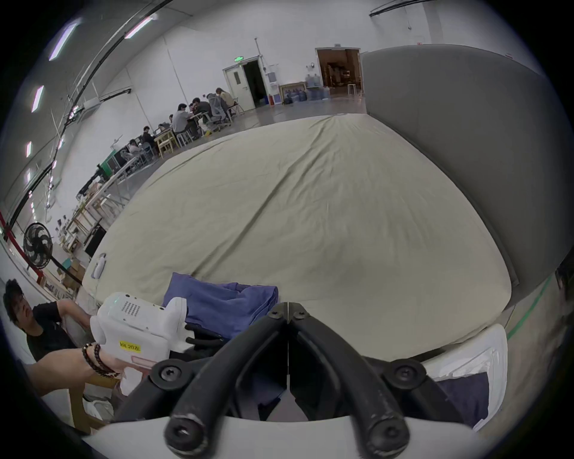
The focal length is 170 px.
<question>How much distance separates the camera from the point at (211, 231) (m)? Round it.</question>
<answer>0.48 meters</answer>
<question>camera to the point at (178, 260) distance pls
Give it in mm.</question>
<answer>435 millimeters</answer>
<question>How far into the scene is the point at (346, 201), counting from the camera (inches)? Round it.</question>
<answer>18 inches</answer>
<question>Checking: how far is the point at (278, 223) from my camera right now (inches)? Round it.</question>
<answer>17 inches</answer>
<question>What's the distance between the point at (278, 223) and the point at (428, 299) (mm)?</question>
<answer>391 millimeters</answer>
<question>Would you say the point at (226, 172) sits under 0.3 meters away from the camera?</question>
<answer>no</answer>
